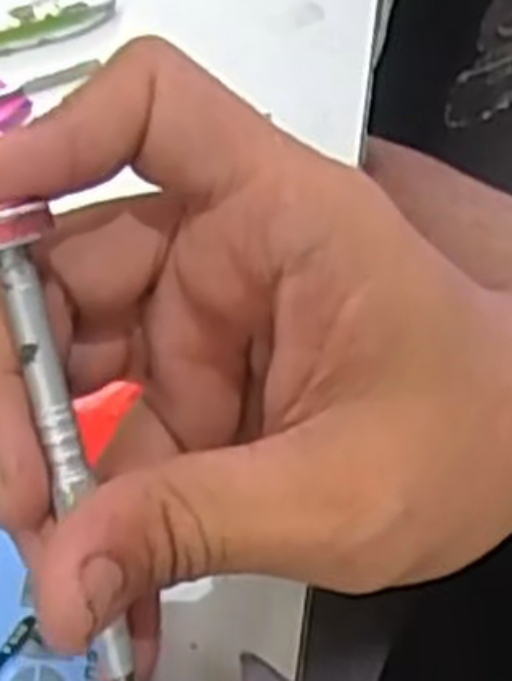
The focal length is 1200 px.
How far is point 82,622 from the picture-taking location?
0.20 meters

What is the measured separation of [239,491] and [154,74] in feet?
0.26

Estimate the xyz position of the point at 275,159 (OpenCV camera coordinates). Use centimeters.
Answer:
(0.4, -3.4, 22.2)

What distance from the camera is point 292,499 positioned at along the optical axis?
221mm

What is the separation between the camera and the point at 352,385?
0.23 m

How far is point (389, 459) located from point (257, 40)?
0.667 feet

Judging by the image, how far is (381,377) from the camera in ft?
0.73

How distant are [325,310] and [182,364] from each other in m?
0.04

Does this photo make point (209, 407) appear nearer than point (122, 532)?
No

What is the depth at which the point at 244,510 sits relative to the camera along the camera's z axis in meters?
0.22

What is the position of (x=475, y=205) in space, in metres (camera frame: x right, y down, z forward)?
(0.117, -0.072, 0.636)

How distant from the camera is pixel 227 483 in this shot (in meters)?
0.22

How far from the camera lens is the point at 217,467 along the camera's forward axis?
22.7 centimetres

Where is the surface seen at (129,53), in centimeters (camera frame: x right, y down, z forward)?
(-2.4, -5.5, 22.5)

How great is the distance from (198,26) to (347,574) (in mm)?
224

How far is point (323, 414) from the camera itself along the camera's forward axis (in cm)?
22.7

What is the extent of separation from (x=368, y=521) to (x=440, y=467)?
18mm

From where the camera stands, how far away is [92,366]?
253 millimetres

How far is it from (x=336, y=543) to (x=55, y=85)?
0.21 metres
